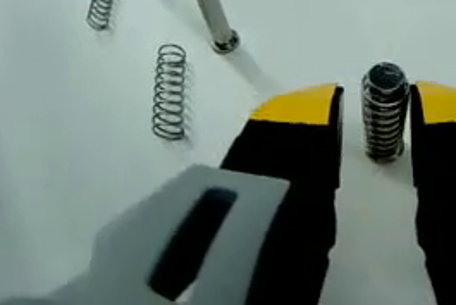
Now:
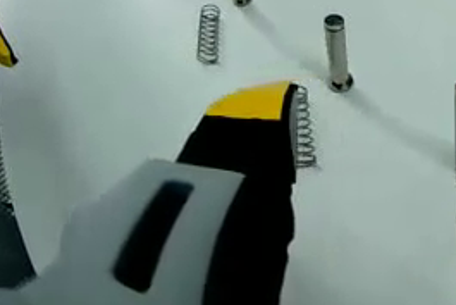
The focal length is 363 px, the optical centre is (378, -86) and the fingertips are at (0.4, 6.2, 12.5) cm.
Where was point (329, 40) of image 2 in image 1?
out of view
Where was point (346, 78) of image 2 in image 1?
[229, 36]
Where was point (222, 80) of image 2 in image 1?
[114, 46]
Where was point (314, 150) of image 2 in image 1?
[186, 119]
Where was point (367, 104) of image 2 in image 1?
[252, 66]
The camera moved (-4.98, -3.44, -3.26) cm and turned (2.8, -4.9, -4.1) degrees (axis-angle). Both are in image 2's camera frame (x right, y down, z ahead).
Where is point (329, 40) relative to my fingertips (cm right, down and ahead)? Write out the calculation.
Match in image 1: out of view, so can't triangulate
Estimated depth ≈ 19.2 cm
Right of the camera ≈ -2.7 cm
Down from the camera ≈ 7.0 cm
From the fingertips = (right, down, depth) - fingertips = (-2.7, 7.0, 19.2) - (0.4, 6.2, 12.5) = (-3.1, 0.8, 6.7) cm
Would the fingertips close on that exact spot? no
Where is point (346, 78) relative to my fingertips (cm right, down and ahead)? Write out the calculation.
Match in image 1: (229, 36)
Lens distortion: too large to triangulate
Estimated depth ≈ 21.0 cm
Right of the camera ≈ -2.0 cm
Down from the camera ≈ 10.2 cm
From the fingertips = (right, down, depth) - fingertips = (-2.0, 10.2, 21.0) - (0.4, 6.2, 12.5) = (-2.4, 4.0, 8.5) cm
Would the fingertips close on that exact spot? no
